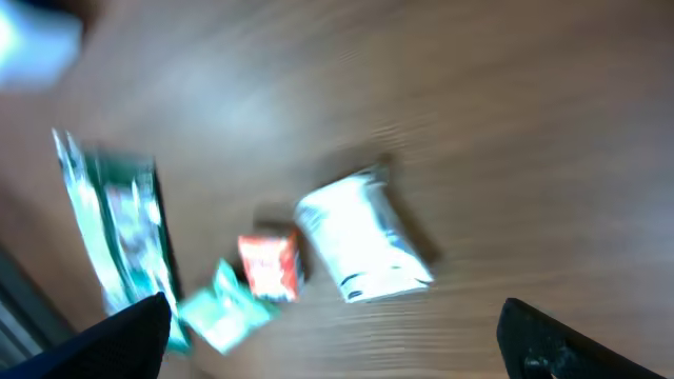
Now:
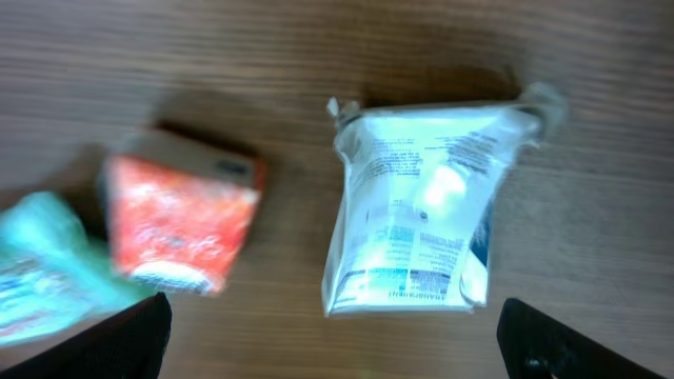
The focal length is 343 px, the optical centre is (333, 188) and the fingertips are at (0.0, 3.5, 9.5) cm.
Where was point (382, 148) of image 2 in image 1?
[313, 207]
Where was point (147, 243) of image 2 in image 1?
[258, 275]
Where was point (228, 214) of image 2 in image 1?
[279, 253]
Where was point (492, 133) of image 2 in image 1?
[353, 186]
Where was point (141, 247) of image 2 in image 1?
[256, 278]
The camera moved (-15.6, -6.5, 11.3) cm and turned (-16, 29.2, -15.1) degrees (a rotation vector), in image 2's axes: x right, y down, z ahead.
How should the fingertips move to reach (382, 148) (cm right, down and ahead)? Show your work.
Same point in image 1: (313, 207)
Lens distortion: small
With the camera's turn undone = (313, 207) rotated by (16, -29.2, 15.1) degrees = (121, 69)
Shift in x = 121 − 382 = -261 px
Pixels from centre = 121 − 333 = -212 px
Depth = (focal length × move right − pixels from centre × move ahead) ÷ shift = (343 × (-15.6) − (-212) × 11.3) ÷ (-261) = (-5350.8 − (-2395.6)) ÷ (-261) = -2955.2 ÷ (-261) = 11.3 cm
Right of the camera = (x − centre x) × depth ÷ focal length = (382 − 333) × 11.3 ÷ 343 = 1.6 cm
Down from the camera = (y − centre y) × depth ÷ focal length = (148 − 188) × 11.3 ÷ 343 = -1.3 cm
Offset = (right, down, depth) − fingertips = (1.6, -1.3, 11.3) − (0.0, 3.5, 9.5) = (1.6, -4.8, 1.8) cm
Between the fingers? no
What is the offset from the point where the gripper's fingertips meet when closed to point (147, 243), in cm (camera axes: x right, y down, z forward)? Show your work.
Same point in image 1: (258, 275)
Lens distortion: small
With the camera's turn undone = (258, 275) rotated by (16, -29.2, 15.1) degrees = (21, 131)
Shift in x = 21 − 147 = -126 px
Pixels from centre = 21 − 333 = -312 px
Depth = (focal length × move right − pixels from centre × move ahead) ÷ shift = (343 × (-15.6) − (-312) × 11.3) ÷ (-126) = (-5350.8 − (-3525.6)) ÷ (-126) = -1825.2 ÷ (-126) = 14.5 cm
Right of the camera = (x − centre x) × depth ÷ focal length = (147 − 333) × 14.5 ÷ 343 = -7.9 cm
Down from the camera = (y − centre y) × depth ÷ focal length = (243 − 188) × 14.5 ÷ 343 = 2.3 cm
Offset = (right, down, depth) − fingertips = (-7.9, 2.3, 14.5) − (0.0, 3.5, 9.5) = (-7.9, -1.2, 5.0) cm
Between the fingers? no
